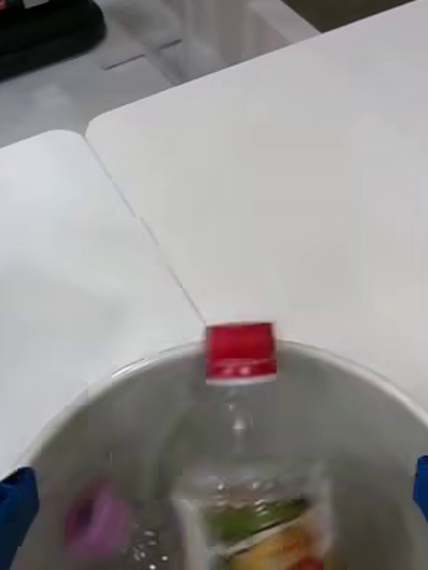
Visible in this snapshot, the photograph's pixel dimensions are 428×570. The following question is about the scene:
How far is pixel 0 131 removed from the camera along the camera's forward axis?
1936mm

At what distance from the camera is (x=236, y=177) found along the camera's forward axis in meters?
0.664

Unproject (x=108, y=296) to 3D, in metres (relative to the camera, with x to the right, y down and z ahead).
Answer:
(-0.104, 0.011, 0.571)

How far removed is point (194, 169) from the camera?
675 millimetres

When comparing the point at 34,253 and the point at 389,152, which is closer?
the point at 34,253

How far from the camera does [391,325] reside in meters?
0.536

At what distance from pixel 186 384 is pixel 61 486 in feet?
0.242

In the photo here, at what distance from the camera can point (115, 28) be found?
7.485ft

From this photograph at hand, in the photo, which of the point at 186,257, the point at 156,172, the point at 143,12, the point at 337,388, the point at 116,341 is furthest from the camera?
the point at 143,12

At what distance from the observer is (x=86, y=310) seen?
562mm

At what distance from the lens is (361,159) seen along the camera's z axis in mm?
674

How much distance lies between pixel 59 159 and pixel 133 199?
0.115 metres

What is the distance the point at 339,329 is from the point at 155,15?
6.992ft

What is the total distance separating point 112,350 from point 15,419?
0.103 metres

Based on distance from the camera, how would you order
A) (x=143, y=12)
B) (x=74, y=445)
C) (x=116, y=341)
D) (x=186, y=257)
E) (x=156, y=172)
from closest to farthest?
(x=74, y=445)
(x=116, y=341)
(x=186, y=257)
(x=156, y=172)
(x=143, y=12)

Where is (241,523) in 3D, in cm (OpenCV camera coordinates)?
(1.1, 9.7, 23.0)

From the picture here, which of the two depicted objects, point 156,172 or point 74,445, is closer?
point 74,445

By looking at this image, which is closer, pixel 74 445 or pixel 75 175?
pixel 74 445

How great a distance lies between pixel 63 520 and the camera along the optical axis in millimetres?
259

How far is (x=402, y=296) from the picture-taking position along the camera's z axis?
55.6 cm

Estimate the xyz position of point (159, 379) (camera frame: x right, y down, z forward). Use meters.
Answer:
(-0.025, 0.045, 0.271)

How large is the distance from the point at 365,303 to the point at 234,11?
158.6cm

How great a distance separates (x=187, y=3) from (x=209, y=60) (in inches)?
8.77
